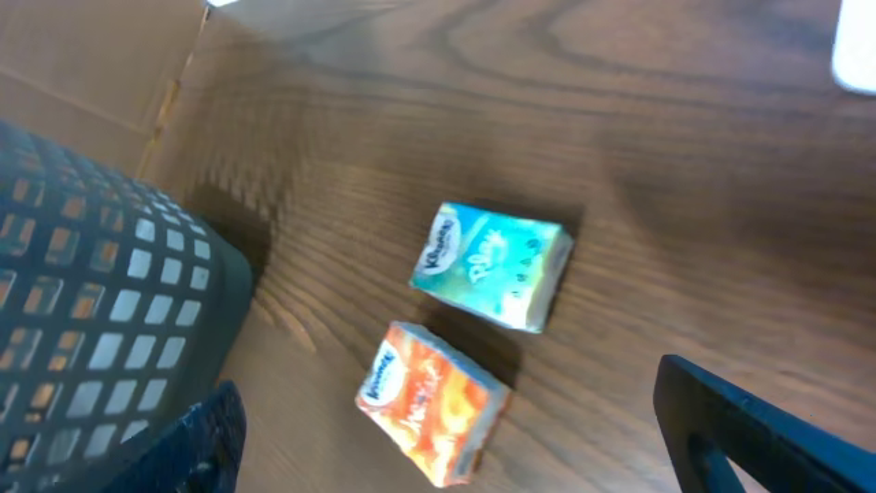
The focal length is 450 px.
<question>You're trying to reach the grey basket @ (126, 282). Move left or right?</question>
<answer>left</answer>
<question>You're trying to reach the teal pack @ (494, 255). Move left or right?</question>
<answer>right</answer>
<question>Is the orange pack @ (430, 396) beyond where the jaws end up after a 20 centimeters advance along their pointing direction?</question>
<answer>no</answer>
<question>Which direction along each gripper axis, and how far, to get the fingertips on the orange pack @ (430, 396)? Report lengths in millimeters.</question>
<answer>2 millimeters left, 90 millimeters down and 99 millimeters forward</answer>
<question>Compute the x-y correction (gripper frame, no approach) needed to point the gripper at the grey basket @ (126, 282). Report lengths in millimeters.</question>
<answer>210 millimeters left and 77 millimeters down</answer>
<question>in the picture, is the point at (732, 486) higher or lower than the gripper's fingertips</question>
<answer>lower</answer>
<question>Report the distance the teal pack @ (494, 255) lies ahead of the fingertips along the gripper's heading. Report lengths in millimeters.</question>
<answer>around 125 millimeters</answer>
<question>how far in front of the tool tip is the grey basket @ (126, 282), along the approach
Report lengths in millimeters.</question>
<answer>around 187 millimeters</answer>
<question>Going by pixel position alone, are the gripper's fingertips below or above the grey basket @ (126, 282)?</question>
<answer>below</answer>
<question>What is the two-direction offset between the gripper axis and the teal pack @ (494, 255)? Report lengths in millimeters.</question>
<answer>29 millimeters right and 25 millimeters down</answer>
